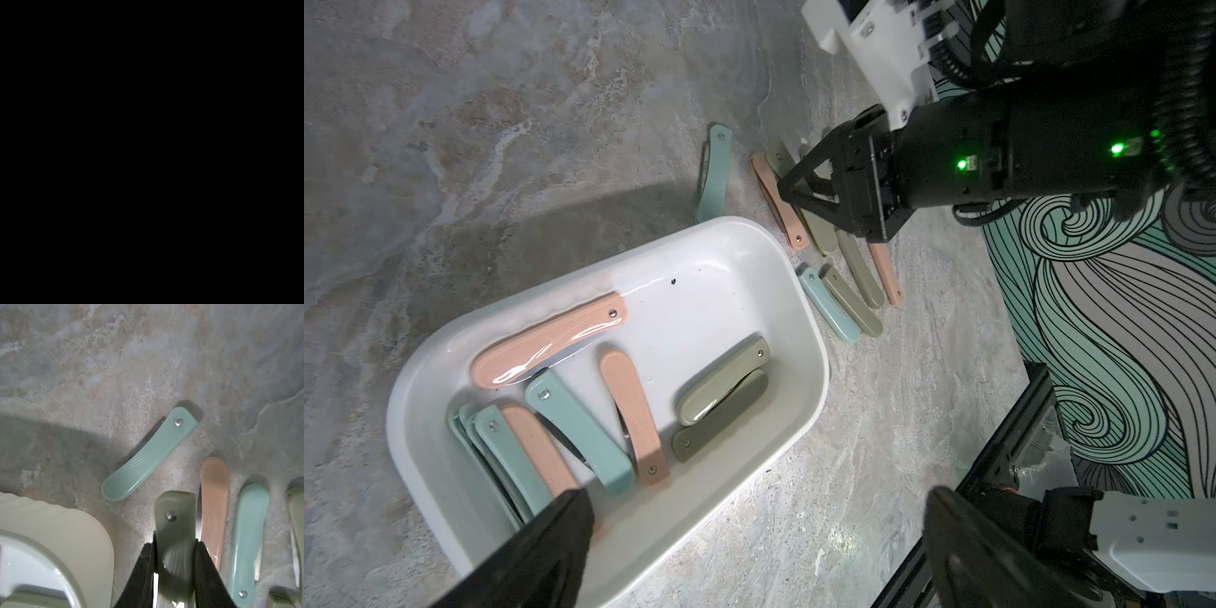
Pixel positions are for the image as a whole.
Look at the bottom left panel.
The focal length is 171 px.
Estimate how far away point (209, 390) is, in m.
0.137
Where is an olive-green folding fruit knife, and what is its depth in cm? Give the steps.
Location: (175, 509)
Edges: (156, 549), (195, 549)
Apparent size = 195 - 156 = 39 px
Real size ≈ 2.0 cm
Depth = focal length · real size / apparent size = 171 · 2.0 / 39 = 8.8 cm
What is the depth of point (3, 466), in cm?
16.0
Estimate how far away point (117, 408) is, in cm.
14.5
